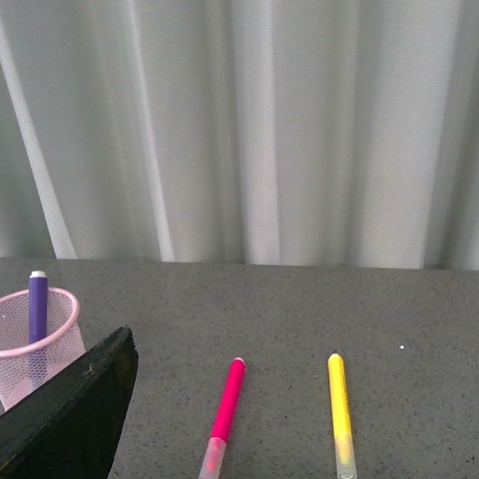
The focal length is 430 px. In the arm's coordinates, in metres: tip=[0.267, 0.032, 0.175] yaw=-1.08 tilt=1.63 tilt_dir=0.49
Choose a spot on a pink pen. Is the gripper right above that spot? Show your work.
Pink pen: at (224, 419)
Going straight down, the gripper lands: below the picture
Error right in the picture ≈ -0.059 m
Error up in the picture ≈ 0.193 m
Picture right, in the arm's axes = (cos(yaw), sin(yaw)) = (cos(-1.08), sin(-1.08)) = (0.471, -0.882)
Picture up, in the arm's axes = (-sin(yaw), cos(yaw)) = (0.882, 0.471)
Move = error right × picture right + error up × picture up = -0.059 × (0.471, -0.882) + 0.193 × (0.882, 0.471) = (0.142, 0.143) m
Target = tip + move = (0.267, 0.032) + (0.142, 0.143) = (0.409, 0.175) m
Length of the move = √(0.142² + 0.143²) = 0.202 m
Lined up (within 0.02 m)? 0.202 ≥ 0.02, so no
